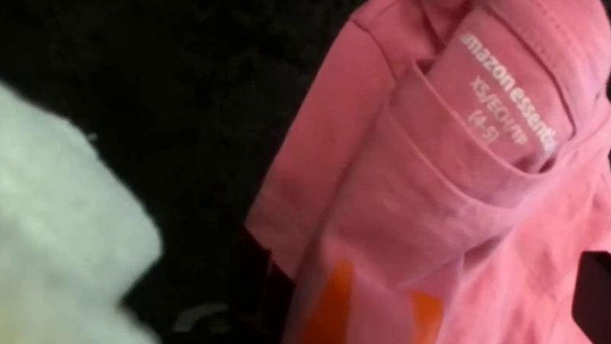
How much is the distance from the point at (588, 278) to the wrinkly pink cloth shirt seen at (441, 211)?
4.6 centimeters

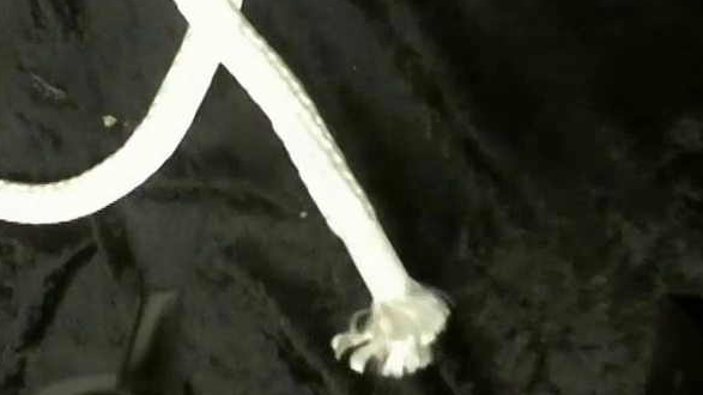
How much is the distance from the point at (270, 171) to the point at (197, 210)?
3.0 centimeters

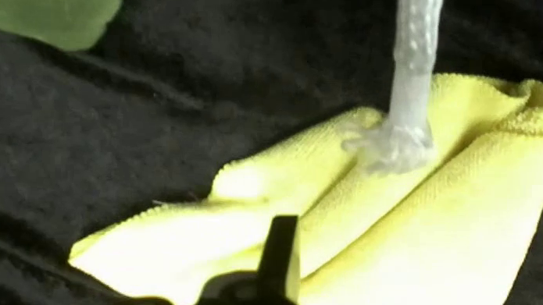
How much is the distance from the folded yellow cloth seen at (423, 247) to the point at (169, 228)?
11.0 centimeters

